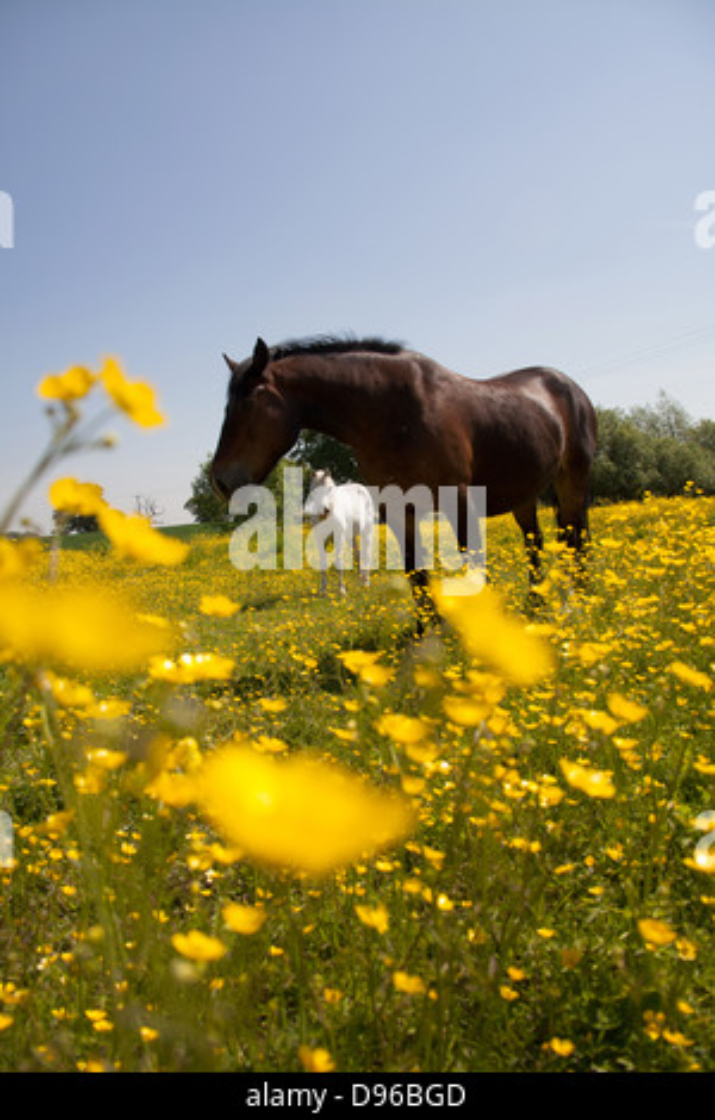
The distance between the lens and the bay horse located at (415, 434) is 379 cm.
